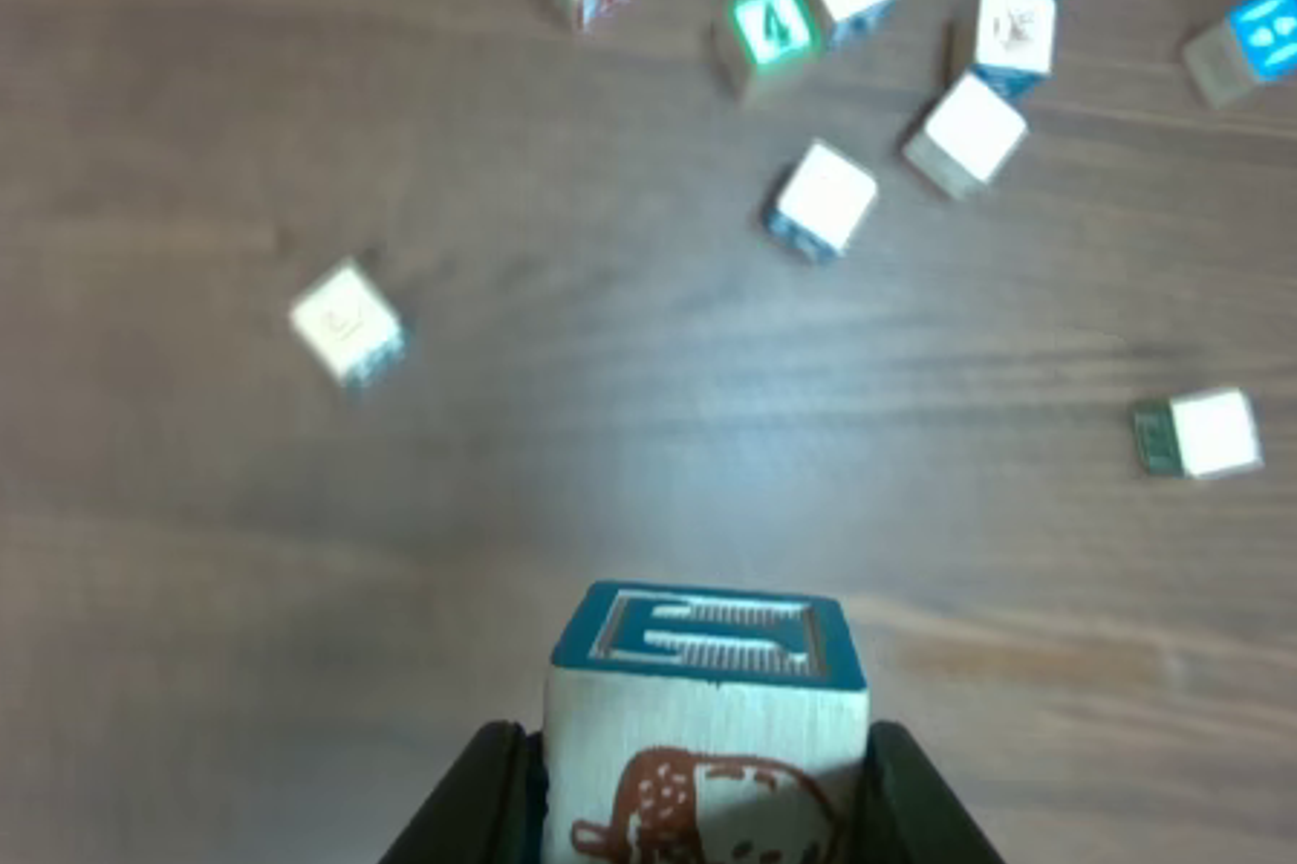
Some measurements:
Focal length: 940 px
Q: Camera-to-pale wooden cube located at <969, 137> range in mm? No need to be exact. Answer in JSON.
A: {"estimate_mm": 364}
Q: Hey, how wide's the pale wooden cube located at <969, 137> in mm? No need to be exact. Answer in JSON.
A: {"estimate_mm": 33}
